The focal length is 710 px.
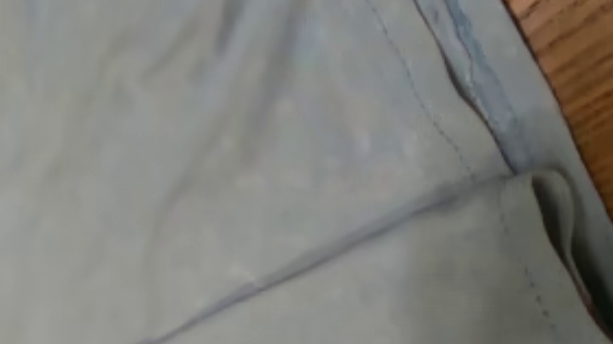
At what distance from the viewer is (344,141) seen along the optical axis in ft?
0.597

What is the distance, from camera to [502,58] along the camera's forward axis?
158mm

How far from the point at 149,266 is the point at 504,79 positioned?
0.126 meters

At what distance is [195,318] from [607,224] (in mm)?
126

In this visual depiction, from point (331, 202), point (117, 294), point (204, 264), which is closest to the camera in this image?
point (331, 202)

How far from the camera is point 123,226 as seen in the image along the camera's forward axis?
0.743 ft

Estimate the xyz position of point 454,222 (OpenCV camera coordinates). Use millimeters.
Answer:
(36, 13, 175)

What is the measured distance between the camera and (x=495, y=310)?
6.97 inches

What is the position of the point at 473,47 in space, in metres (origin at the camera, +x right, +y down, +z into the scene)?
(0.036, -0.027, 0.160)

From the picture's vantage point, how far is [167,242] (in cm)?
22.0

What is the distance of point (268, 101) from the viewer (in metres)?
0.188

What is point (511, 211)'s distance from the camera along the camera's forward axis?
0.168m

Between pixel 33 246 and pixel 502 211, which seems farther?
pixel 33 246

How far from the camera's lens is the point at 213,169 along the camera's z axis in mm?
203

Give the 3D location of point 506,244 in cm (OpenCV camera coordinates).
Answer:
(4.7, 1.7, 17.0)

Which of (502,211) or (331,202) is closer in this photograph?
(502,211)

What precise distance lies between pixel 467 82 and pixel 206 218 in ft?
0.286

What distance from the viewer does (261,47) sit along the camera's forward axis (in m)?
0.184

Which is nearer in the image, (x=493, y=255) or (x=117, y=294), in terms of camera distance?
(x=493, y=255)

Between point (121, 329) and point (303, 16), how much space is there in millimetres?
131

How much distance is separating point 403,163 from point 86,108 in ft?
0.336

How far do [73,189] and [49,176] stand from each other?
0.011m

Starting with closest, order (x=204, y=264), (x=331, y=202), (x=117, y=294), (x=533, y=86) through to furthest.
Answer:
1. (x=533, y=86)
2. (x=331, y=202)
3. (x=204, y=264)
4. (x=117, y=294)
